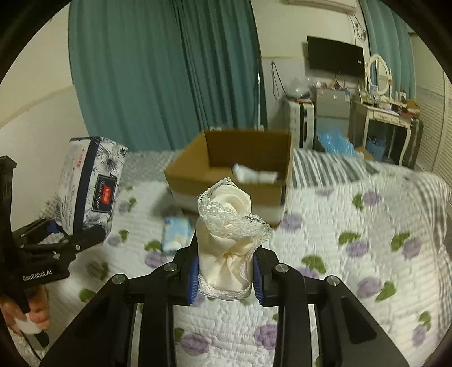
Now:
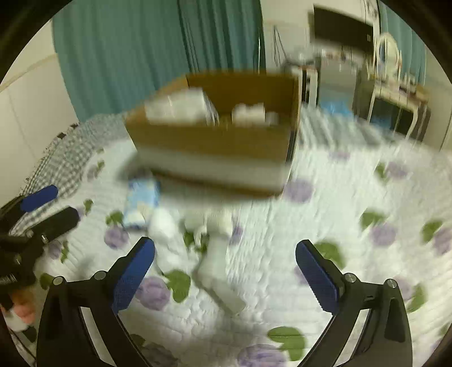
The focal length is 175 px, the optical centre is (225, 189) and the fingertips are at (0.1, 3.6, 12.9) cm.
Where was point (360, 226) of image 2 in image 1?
[339, 243]
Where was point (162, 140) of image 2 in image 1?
[195, 189]
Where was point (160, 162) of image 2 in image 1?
[191, 204]
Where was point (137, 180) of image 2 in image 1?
[172, 217]
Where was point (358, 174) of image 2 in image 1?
[339, 205]
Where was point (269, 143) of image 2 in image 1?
[269, 194]
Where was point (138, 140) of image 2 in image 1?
[175, 188]
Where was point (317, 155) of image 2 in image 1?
[306, 193]
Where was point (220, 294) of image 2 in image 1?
[240, 291]
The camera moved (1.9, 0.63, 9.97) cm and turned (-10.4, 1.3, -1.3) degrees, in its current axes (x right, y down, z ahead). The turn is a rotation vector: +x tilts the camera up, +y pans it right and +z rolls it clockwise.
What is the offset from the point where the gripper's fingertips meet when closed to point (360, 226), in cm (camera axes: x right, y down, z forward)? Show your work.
Match in image 1: (339, 243)
Lens distortion: too large to triangulate
Depth ≈ 17.7 cm
Right of the camera ≈ 18.1 cm
Down from the camera ≈ 5.0 cm
Offset = (right, down, depth) − fingertips = (18.1, 5.0, 17.7) − (0.1, 3.6, 12.9) = (18.0, 1.4, 4.8) cm
Between the fingers? no
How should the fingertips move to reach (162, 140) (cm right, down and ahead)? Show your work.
Match in image 1: (195, 189)
Lens distortion: too large to triangulate
Depth ≈ 19.6 cm
Right of the camera ≈ -7.6 cm
Down from the camera ≈ -6.0 cm
Offset = (right, down, depth) − fingertips = (-7.6, -6.0, 19.6) − (0.1, 3.6, 12.9) = (-7.7, -9.6, 6.7) cm
Between the fingers? no
